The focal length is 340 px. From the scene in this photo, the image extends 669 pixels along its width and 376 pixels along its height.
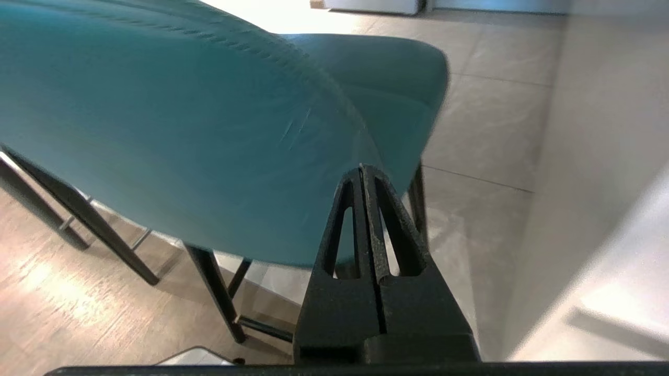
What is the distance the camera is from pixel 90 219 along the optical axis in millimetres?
801

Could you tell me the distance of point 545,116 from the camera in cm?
122.7

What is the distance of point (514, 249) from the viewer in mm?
903

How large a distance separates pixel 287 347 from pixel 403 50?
2.372ft

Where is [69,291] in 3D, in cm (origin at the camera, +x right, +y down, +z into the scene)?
(-82.3, 31.4, 102.3)

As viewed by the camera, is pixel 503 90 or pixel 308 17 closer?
pixel 503 90

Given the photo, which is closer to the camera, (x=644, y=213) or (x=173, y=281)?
(x=644, y=213)

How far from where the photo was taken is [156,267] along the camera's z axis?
3.396 ft

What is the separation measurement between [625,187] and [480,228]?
2.404 ft

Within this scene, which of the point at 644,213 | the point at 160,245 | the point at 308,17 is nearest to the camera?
the point at 644,213

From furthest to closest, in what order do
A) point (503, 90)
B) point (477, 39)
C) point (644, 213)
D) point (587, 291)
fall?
point (477, 39) > point (503, 90) > point (587, 291) > point (644, 213)

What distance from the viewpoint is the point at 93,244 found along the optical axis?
112.7 centimetres

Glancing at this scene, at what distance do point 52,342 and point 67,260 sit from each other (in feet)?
0.92

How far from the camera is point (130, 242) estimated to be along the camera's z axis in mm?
1112

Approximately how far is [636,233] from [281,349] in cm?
77.1

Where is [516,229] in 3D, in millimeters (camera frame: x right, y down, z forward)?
(513, 113, 942)

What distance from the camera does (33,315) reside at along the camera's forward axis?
0.99 meters

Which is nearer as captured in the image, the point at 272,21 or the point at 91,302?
the point at 91,302

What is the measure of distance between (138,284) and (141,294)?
0.04 meters

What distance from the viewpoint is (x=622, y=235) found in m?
0.25

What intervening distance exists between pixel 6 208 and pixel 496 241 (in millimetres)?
1807

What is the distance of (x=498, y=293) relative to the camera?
0.83 m

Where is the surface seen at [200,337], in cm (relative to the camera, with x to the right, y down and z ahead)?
(-35.6, 38.9, 87.4)
